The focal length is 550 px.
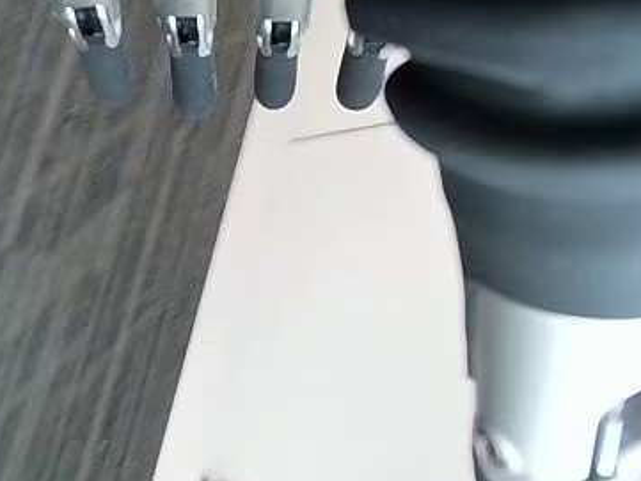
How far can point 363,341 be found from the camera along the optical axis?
1.732ft

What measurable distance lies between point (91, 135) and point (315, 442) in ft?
1.364

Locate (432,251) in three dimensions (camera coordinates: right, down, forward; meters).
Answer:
(0.097, 0.009, 0.500)

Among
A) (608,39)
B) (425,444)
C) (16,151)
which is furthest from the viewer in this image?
(16,151)

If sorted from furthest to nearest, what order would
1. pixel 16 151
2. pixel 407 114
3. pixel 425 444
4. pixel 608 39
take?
pixel 16 151, pixel 425 444, pixel 407 114, pixel 608 39

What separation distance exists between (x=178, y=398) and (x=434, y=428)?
0.386m

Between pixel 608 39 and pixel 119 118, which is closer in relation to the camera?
pixel 608 39

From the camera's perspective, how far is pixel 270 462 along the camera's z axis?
56.9cm

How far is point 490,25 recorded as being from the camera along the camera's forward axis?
4.9cm

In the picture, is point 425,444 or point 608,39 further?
point 425,444

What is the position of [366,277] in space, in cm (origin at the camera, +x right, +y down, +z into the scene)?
(4.3, 3.6, 54.7)

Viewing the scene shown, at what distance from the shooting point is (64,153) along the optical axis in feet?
1.953

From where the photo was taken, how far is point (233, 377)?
651 mm

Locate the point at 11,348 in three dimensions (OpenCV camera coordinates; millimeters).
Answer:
(-332, 116, 568)

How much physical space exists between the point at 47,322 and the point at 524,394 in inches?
24.59

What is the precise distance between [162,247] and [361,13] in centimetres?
65.5

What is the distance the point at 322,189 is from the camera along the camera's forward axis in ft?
2.079

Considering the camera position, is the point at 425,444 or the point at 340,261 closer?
the point at 425,444

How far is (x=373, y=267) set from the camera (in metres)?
0.545

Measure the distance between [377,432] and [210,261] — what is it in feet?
1.130

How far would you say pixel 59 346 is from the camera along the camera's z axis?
602 millimetres

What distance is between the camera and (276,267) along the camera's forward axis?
0.652m

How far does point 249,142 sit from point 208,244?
0.159m
